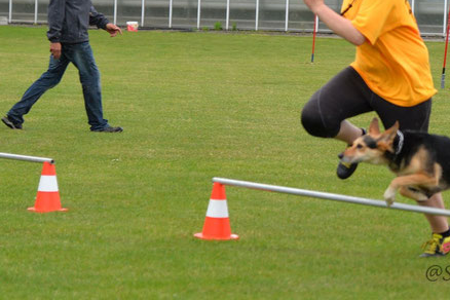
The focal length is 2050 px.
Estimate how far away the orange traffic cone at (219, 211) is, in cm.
1364.1
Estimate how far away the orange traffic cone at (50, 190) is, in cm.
1529.7
